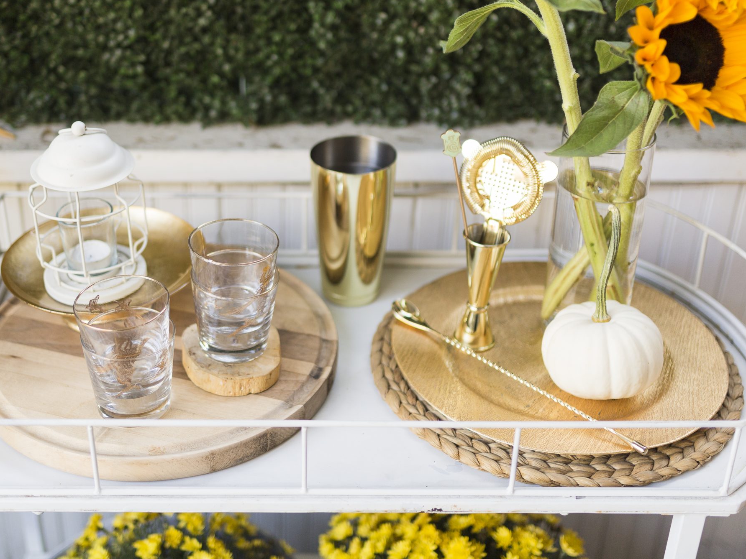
Operator: How far does the gold plate at pixel <523, 358> lie from the point of view of this shot?
Robot: 119.2 centimeters.
Operator: What's your best estimate of how long the gold plate at pixel <523, 358> is?
Robot: 32.3 centimeters.
Operator: Ignoring perspective, which is bigger, the white mini pumpkin at pixel <602, 342> or the gold bar spoon?
Robot: The gold bar spoon.
Operator: The white mini pumpkin at pixel <602, 342> less wide than 20 centimeters? Yes or no?
Robot: Yes.
Operator: I'd like the distance from the camera to the round wooden tray at pixel <63, 389>.
Robot: 114.6 centimeters.
